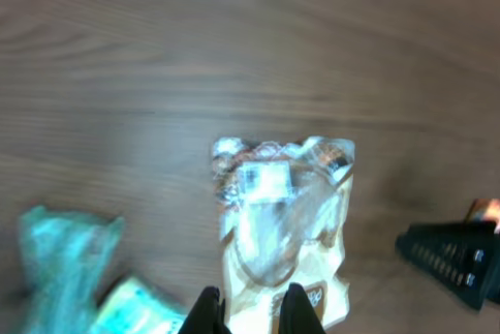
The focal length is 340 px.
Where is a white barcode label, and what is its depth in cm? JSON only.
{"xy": [264, 176], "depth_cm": 35.8}
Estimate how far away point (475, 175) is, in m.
0.47
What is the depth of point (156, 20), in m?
0.33
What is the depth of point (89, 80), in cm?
31.2
